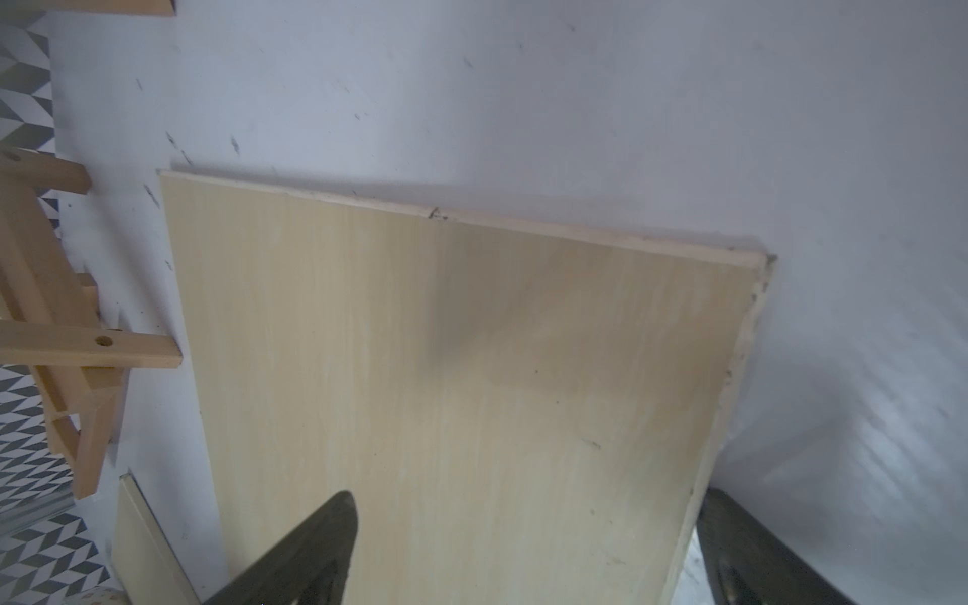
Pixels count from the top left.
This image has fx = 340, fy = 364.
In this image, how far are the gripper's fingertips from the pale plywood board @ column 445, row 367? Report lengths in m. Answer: 0.045
